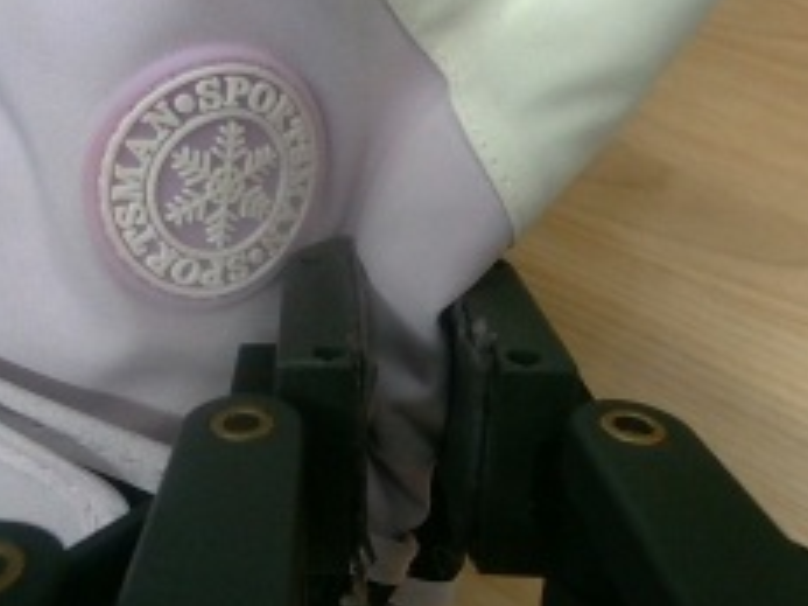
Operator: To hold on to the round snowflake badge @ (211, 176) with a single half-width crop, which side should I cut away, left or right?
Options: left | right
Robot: right
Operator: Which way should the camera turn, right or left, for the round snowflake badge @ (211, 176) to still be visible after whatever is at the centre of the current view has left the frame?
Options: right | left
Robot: left
